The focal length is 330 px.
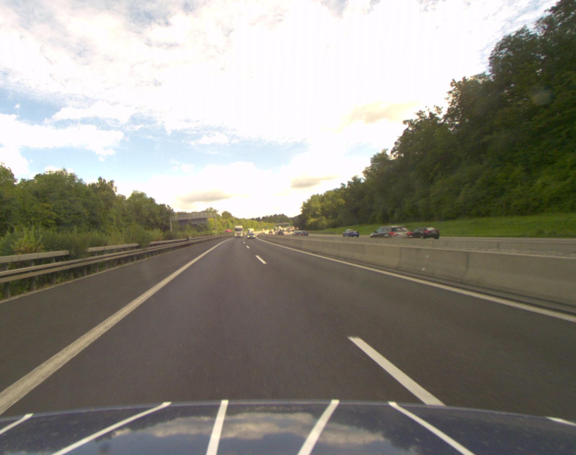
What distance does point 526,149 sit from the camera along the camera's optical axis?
65100mm

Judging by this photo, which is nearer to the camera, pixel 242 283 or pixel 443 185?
pixel 242 283

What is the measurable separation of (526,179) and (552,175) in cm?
445

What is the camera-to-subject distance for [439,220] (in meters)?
66.5

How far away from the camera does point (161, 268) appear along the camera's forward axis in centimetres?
1574

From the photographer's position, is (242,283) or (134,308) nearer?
(134,308)

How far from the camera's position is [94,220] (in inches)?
2150

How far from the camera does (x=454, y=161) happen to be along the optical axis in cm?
8232

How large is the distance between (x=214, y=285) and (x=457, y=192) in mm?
70287

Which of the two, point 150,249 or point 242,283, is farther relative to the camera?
point 150,249

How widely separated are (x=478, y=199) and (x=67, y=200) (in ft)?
231

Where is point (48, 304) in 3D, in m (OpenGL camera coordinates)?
(-6.19, -1.97, -7.30)

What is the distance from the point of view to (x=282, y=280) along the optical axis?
1101 cm

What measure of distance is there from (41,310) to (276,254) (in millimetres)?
17952

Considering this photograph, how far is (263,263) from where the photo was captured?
1730 cm

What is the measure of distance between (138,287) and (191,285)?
5.53ft

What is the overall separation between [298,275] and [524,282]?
6.42 m

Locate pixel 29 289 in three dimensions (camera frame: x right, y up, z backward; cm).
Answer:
(-903, -218, -978)

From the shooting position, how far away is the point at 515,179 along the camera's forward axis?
59936 millimetres

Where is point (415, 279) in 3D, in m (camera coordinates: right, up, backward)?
(3.89, -1.71, -11.48)

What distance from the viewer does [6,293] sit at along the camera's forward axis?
8174 millimetres

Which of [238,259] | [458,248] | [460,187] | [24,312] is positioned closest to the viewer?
[24,312]

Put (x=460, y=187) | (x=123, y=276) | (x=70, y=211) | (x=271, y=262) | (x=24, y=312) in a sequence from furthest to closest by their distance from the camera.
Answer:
(x=460, y=187) > (x=70, y=211) > (x=271, y=262) > (x=123, y=276) > (x=24, y=312)
